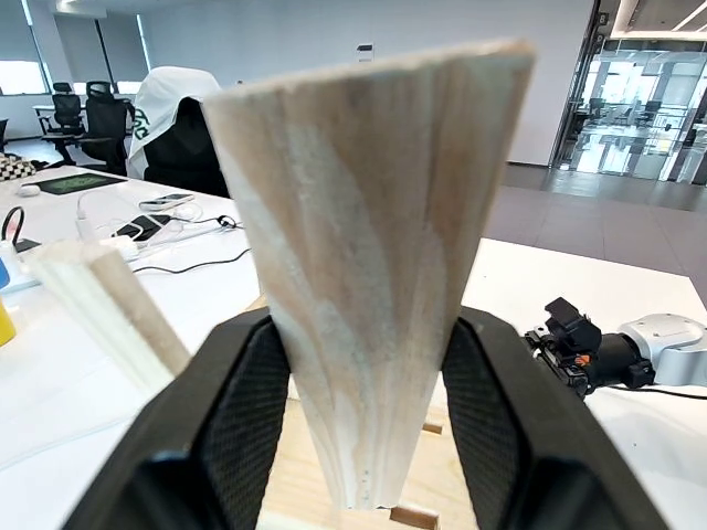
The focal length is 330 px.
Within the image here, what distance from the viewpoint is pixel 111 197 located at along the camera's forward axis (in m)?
1.040

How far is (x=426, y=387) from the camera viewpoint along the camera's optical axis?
0.300 ft

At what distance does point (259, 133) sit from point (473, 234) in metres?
0.041

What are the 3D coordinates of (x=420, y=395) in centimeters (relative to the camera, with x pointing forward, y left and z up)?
(9.2, -1.6, -2.9)

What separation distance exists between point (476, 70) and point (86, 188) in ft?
4.815

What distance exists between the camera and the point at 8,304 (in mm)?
530

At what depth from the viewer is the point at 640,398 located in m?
0.382

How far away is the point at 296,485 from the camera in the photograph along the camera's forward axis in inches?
10.51

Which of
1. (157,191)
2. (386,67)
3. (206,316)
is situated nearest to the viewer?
(386,67)

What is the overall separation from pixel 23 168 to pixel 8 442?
1500 millimetres

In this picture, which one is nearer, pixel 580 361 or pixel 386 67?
pixel 386 67

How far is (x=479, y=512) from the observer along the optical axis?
68mm

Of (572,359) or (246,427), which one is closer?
(246,427)

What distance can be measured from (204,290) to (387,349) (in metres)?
0.571

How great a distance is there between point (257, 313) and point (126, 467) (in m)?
0.039

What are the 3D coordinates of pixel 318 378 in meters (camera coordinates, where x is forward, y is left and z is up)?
(0.085, 0.011, -0.022)

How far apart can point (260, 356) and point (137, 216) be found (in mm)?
1000

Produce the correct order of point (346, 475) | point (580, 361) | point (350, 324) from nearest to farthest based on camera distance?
point (350, 324) < point (346, 475) < point (580, 361)

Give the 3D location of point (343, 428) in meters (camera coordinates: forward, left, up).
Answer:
(0.098, 0.005, -0.041)

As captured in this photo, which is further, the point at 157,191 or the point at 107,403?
the point at 157,191

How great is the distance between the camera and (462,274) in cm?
6.8

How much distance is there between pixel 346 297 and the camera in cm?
6.7

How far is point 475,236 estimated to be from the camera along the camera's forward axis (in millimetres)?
64
